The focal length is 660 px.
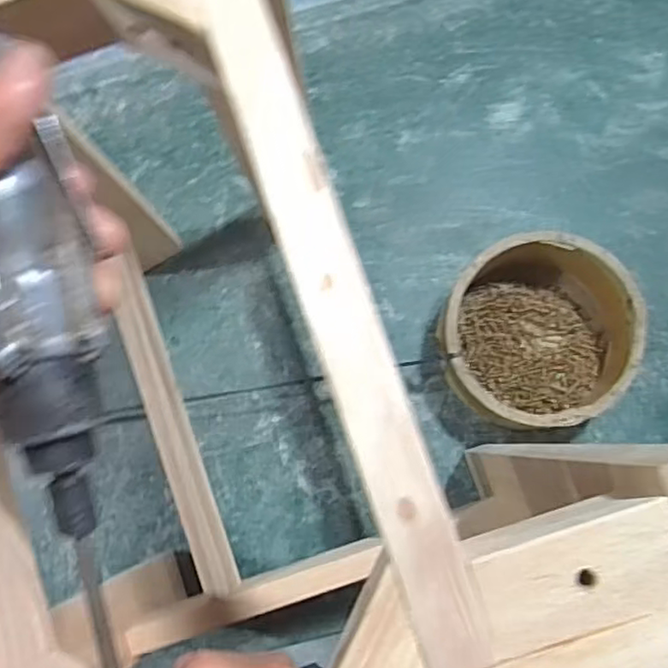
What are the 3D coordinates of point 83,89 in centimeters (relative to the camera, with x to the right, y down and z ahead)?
(-33.6, -32.3, 91.6)

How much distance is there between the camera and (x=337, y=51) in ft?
2.942

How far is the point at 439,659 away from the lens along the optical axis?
9.80 inches

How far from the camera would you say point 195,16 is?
0.312m

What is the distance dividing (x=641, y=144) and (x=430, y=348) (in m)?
0.366

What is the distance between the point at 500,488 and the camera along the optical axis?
0.669m

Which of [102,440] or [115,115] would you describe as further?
[115,115]

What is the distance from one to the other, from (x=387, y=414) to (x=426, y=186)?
2.139ft

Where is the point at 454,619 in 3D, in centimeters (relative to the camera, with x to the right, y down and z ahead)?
(4.7, 11.2, 25.1)

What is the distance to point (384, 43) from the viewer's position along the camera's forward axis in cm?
89.5

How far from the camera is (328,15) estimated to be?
0.903 metres

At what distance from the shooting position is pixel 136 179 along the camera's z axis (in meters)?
0.901

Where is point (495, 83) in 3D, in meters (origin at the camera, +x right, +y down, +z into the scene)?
(0.209, -0.319, 0.878)

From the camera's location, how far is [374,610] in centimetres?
25.5

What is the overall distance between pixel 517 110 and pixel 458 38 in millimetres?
124

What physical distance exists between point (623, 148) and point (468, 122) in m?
0.196

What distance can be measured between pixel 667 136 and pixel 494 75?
0.229 meters

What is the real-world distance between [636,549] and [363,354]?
5.14 inches

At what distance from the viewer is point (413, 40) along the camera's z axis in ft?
2.929
